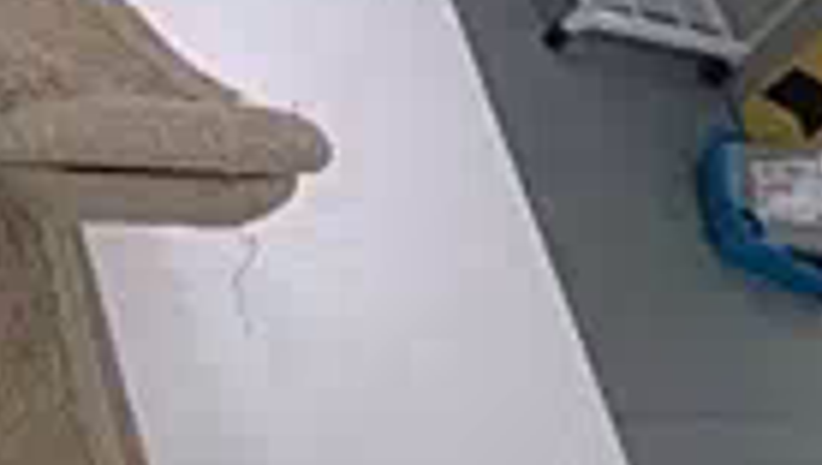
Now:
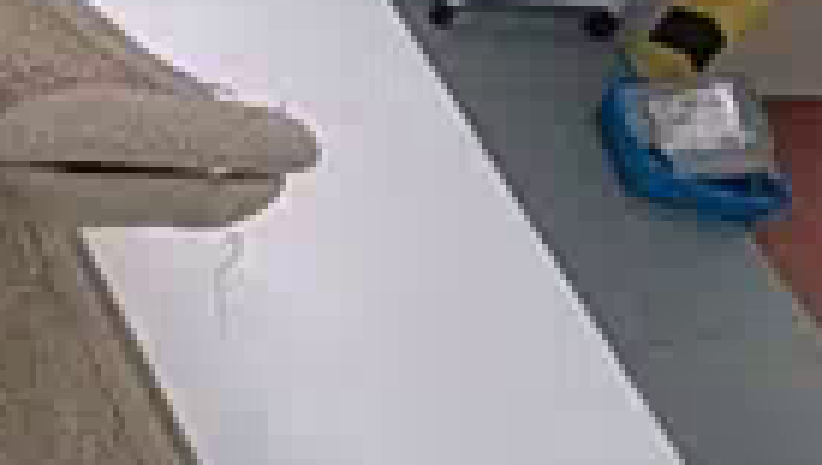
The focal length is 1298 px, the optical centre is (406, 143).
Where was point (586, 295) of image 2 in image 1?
[653, 353]
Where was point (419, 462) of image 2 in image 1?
out of view
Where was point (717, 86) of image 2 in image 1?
out of view
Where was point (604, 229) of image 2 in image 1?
[683, 287]
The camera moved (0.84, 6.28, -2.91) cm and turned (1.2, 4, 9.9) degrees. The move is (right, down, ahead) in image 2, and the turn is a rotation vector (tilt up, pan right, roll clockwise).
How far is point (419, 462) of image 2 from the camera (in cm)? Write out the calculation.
Match in image 1: out of view, so can't triangulate
Estimated depth ≈ 34.7 cm
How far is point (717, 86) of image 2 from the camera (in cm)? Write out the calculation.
Match in image 1: out of view, so can't triangulate
Estimated depth ≈ 213.1 cm
